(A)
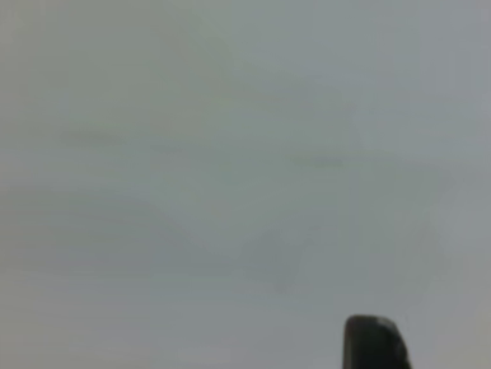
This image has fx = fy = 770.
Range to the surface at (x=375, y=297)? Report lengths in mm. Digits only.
498

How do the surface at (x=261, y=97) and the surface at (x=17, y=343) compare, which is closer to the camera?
surface at (x=17, y=343)

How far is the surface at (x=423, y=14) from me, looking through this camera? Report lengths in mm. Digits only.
618

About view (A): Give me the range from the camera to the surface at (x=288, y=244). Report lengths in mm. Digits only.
512

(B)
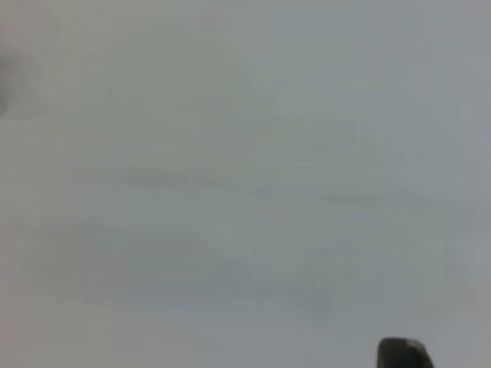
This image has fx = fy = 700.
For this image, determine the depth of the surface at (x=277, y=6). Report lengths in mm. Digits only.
648

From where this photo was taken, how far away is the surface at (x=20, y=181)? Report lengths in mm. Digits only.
542

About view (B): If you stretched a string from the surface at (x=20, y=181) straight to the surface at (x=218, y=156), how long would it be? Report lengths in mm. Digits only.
152

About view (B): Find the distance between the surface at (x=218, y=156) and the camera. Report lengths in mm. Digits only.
559

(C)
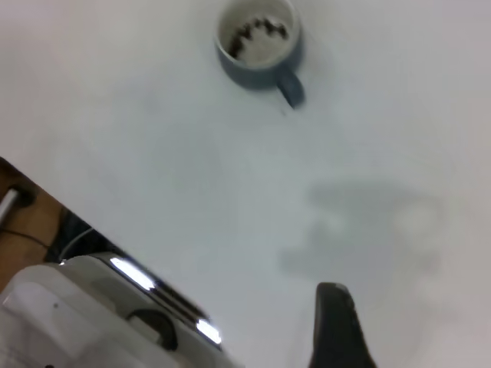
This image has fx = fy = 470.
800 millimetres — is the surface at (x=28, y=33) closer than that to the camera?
yes

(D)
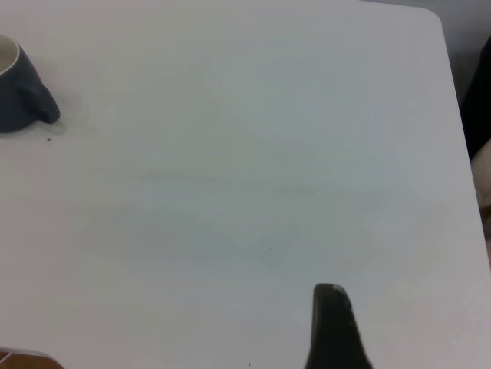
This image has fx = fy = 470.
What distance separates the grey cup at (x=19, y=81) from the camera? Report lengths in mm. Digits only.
508

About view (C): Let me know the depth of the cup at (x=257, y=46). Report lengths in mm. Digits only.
525

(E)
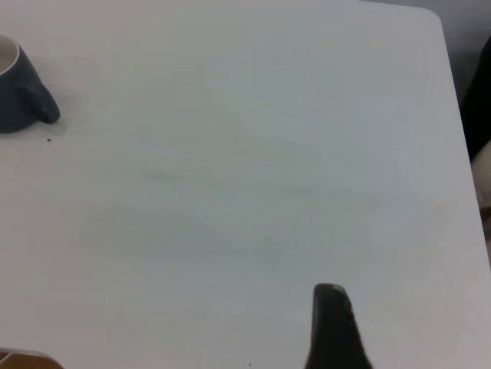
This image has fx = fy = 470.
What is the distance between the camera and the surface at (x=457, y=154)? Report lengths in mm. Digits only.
582

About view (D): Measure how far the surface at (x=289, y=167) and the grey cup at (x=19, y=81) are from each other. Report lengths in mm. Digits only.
314

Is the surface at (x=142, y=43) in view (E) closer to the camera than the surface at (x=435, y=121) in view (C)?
no

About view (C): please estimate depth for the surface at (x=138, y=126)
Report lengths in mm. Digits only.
551

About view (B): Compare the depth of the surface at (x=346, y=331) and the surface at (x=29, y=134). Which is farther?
surface at (x=29, y=134)

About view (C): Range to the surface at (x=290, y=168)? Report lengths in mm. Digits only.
528

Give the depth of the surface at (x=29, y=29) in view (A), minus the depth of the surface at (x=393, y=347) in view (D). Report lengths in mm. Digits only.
125

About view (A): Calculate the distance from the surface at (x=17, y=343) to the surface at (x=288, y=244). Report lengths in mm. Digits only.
180

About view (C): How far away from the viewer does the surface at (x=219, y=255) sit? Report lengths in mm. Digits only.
538

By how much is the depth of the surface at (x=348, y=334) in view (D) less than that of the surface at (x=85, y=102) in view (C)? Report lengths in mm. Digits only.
462

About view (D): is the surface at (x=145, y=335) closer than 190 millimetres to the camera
no

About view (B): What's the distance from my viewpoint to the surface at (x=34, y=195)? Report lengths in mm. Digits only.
535

